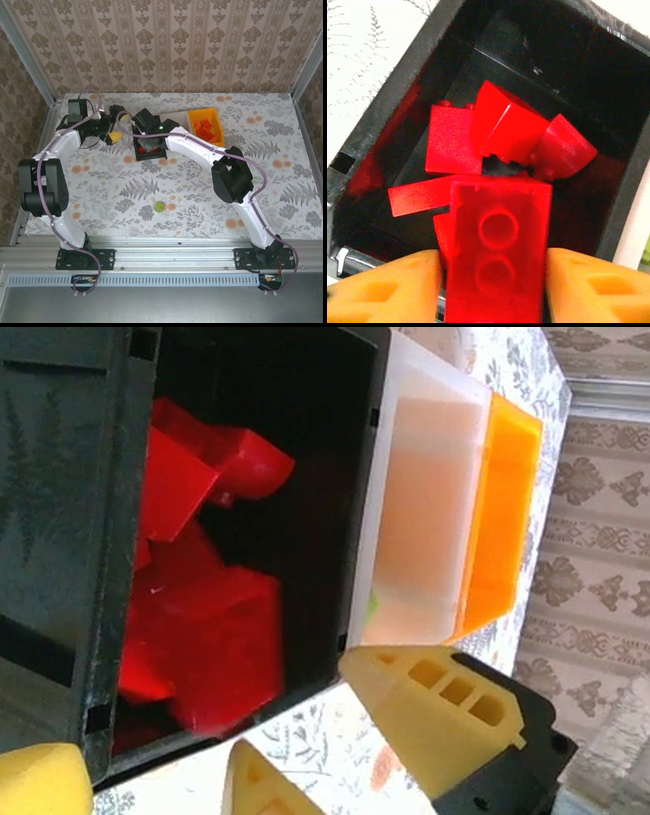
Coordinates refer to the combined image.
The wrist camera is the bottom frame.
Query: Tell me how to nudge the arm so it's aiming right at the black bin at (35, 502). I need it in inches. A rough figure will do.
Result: 4 inches to the left and 0 inches up
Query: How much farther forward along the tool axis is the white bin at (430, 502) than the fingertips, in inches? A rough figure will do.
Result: approx. 10 inches
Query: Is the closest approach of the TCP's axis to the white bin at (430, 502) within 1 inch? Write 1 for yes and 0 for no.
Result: 0
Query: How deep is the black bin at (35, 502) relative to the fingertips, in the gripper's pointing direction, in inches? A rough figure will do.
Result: approx. 3 inches
